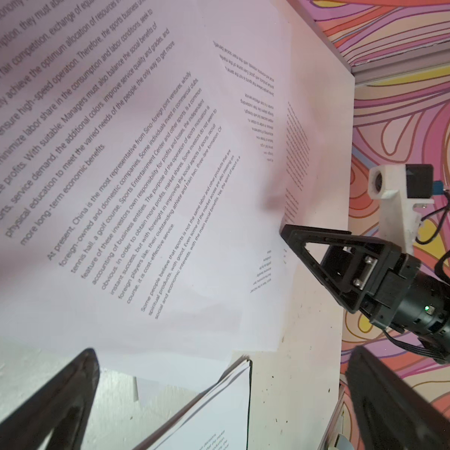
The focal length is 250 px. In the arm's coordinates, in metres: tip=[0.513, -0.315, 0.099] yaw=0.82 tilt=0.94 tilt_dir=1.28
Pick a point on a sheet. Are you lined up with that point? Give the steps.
Sheet: pixel (62, 202)
Where the gripper would land if lowered straight down: (106, 306)
Offset right in the image ≈ -0.019 m
Offset up in the image ≈ 0.057 m
Image right, in the arm's axes = (cos(yaw), sin(yaw)) = (cos(0.82), sin(0.82)) = (0.682, 0.731)
Image up, in the arm's axes = (-sin(yaw), cos(yaw)) = (-0.731, 0.682)
Move = offset right × image right + offset up × image up = -0.019 × (0.682, 0.731) + 0.057 × (-0.731, 0.682) = (-0.055, 0.025) m
Goal = tip + move = (0.513, -0.315) + (-0.055, 0.025) = (0.458, -0.290) m
Length of the move = √((-0.055)² + 0.025²) = 0.060 m
Lined up (within 0.02 m)? 0.060 ≥ 0.02, so no
